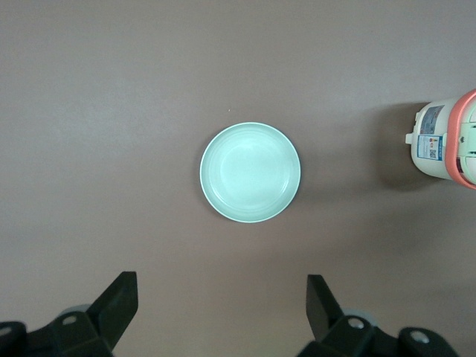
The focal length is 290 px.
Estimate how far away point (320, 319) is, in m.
0.114
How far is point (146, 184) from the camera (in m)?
0.561
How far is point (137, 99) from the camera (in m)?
0.532
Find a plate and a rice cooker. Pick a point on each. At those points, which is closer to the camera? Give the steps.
Plate: at (251, 173), depth: about 55.7 cm
Rice cooker: at (446, 142), depth: about 43.9 cm
Compare the depths: 43.9 < 55.7
Closer to the camera: rice cooker
